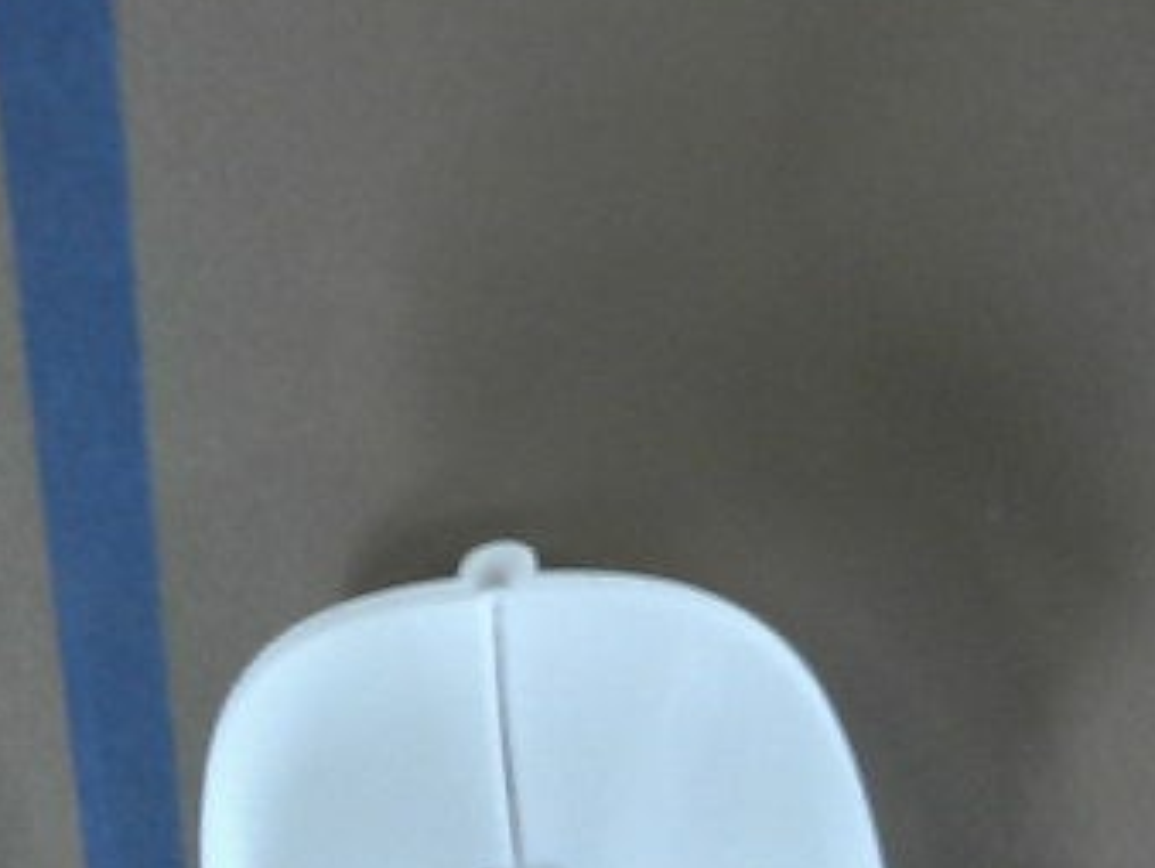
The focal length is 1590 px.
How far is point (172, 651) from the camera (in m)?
0.150
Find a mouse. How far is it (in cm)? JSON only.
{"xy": [538, 828], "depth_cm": 12.1}
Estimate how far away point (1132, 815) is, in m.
0.146
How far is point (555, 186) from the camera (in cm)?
12.6
